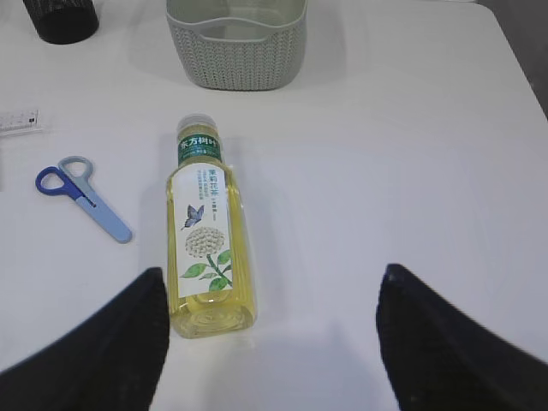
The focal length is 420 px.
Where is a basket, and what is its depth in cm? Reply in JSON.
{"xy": [236, 46], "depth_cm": 44.0}
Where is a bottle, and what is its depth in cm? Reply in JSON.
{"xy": [209, 235], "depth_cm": 31.3}
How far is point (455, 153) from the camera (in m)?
0.45
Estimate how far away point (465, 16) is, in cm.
61.6
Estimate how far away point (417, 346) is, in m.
0.09
